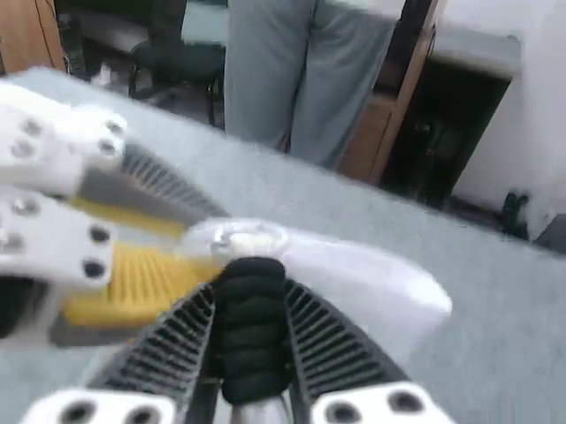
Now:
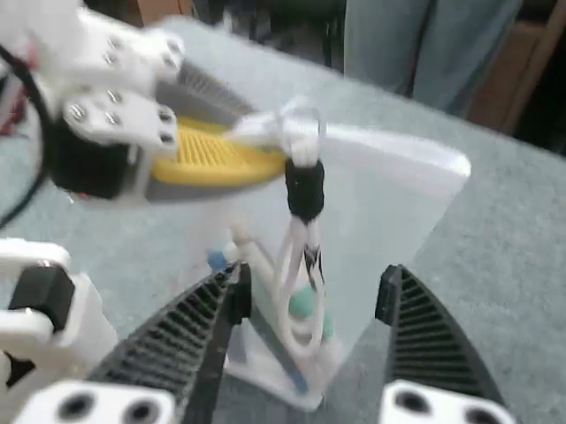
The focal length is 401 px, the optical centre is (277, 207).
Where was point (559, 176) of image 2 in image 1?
[421, 235]
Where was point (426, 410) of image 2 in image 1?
on the gripper
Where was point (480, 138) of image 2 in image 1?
[353, 200]
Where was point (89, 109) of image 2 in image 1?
out of view
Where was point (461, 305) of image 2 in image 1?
hidden
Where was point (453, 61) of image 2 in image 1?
[324, 126]
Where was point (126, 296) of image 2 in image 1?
out of view
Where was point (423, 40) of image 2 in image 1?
[297, 106]
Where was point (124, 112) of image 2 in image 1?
moved
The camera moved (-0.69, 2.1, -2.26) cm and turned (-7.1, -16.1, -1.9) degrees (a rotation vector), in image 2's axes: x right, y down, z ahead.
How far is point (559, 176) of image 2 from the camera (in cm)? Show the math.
In image 1: (421, 235)
Lens distortion: small
With the camera's turn undone = (421, 235) rotated by (7.1, 16.1, 1.9) degrees = (566, 193)
Parallax in y = 193 - 176 = 17 px
Pixels from centre = 193 - 207 = -14 px
Depth = (focal length · move down - pixels from centre · move ahead) / parallax = (401 · 2.1 - (-14) · (-2.26)) / 17 = (842.1 - 31.64) / 17 = 810.46 / 17 = 47.7 cm
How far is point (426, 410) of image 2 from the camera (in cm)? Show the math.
In image 1: it moves with the camera, so can't triangulate
Depth by eye ≈ 7.3 cm
